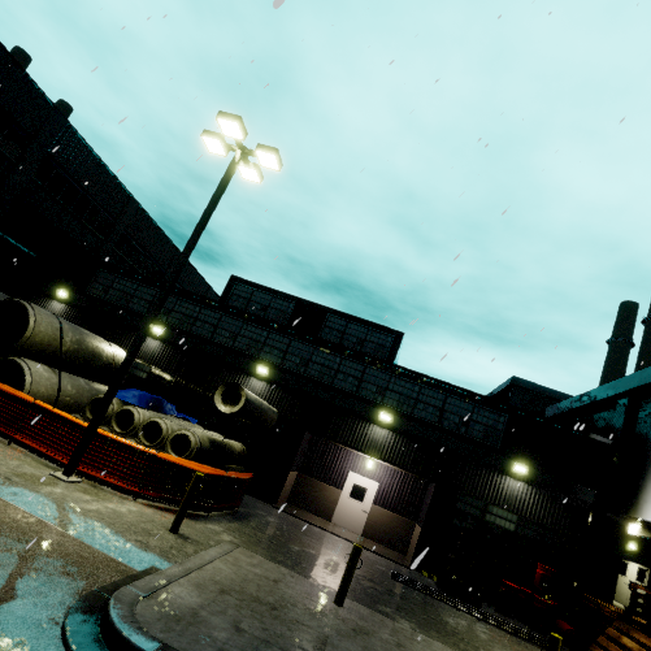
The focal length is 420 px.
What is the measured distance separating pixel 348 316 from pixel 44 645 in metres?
20.1

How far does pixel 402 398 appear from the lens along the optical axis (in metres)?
18.8

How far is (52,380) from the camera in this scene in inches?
553

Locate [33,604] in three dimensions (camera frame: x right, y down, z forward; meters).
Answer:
(-3.51, 3.36, 4.84)

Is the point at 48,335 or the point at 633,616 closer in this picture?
the point at 633,616

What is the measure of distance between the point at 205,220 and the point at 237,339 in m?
9.74

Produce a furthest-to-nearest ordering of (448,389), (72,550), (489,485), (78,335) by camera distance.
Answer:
(448,389) > (489,485) > (78,335) > (72,550)

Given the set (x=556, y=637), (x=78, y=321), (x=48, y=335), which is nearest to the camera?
(x=556, y=637)

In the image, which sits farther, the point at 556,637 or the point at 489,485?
the point at 489,485

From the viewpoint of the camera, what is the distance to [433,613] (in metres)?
10.9

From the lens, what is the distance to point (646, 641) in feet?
29.3

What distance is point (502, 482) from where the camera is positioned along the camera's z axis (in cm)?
1698

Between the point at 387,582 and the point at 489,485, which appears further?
the point at 489,485

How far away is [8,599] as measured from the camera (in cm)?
476

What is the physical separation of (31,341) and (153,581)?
36.3 ft

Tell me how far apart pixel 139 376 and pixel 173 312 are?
3.60 metres

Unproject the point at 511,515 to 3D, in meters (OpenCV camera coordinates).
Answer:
(7.64, 7.86, 16.64)

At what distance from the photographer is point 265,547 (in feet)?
35.3

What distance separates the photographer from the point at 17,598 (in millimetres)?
4845

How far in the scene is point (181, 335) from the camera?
20949 millimetres

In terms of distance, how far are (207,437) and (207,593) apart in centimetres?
843

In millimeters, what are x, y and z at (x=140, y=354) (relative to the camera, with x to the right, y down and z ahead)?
(-9252, 1501, 20856)

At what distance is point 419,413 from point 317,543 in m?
7.34
